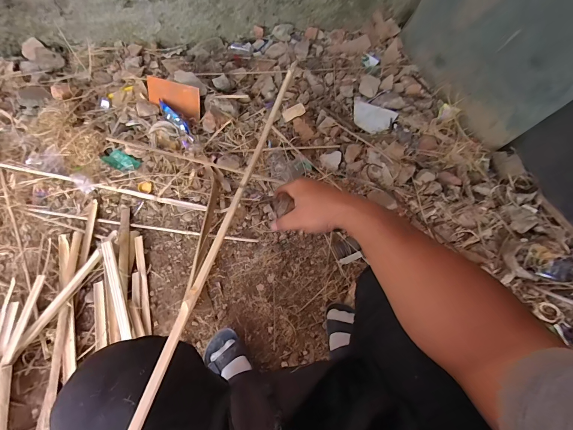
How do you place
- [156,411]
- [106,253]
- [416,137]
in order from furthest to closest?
[416,137], [106,253], [156,411]

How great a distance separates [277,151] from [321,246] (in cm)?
35.4

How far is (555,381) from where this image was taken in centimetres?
23.6

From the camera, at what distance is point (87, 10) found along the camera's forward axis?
1112mm

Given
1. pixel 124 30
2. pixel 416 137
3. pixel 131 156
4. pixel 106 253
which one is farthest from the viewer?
pixel 124 30

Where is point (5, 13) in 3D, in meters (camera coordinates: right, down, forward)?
(-1.024, -0.734, 1.074)

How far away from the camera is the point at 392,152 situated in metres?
0.99

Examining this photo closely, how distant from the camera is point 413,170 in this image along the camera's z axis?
943 millimetres

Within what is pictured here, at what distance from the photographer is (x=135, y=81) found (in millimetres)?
1116

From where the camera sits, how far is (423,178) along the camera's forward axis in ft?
3.02

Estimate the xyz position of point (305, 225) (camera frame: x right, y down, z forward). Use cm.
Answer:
(2.6, 1.4, 41.1)

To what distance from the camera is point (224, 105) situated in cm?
100.5

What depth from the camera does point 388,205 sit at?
92.2cm

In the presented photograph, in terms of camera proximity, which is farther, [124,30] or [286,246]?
[124,30]

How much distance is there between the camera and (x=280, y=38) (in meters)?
1.25

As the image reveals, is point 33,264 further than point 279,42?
No

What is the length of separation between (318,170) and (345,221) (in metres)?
0.62

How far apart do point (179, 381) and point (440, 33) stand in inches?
53.99

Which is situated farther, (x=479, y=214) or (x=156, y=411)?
(x=479, y=214)

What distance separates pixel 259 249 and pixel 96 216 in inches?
19.88

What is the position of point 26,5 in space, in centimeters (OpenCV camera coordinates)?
(-93.2, -75.1, 105.5)

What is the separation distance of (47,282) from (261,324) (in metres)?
0.60

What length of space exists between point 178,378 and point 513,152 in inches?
44.45
